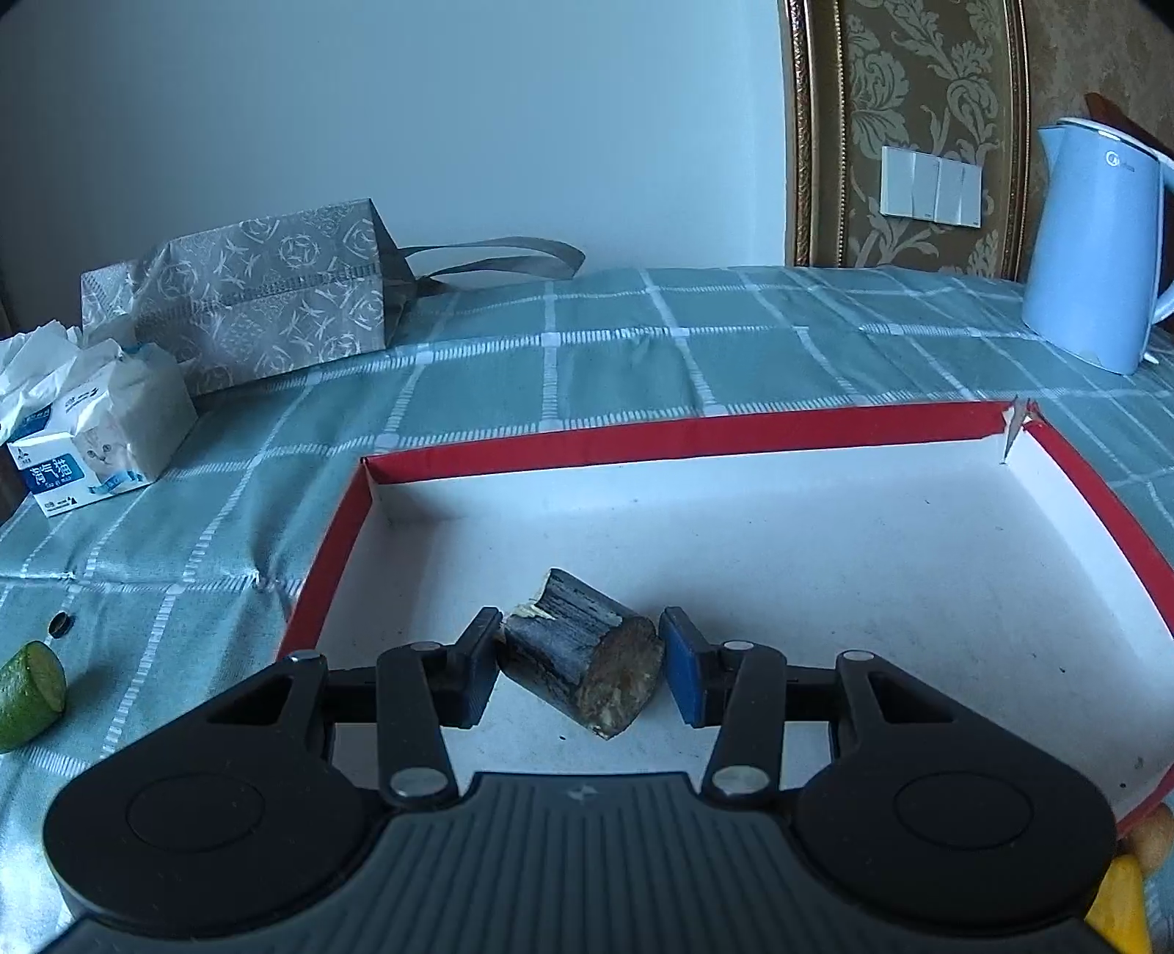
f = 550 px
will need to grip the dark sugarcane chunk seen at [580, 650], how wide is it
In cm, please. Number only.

3.0

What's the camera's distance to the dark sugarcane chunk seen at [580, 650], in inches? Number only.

4.8

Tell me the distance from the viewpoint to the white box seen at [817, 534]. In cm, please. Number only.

20.2

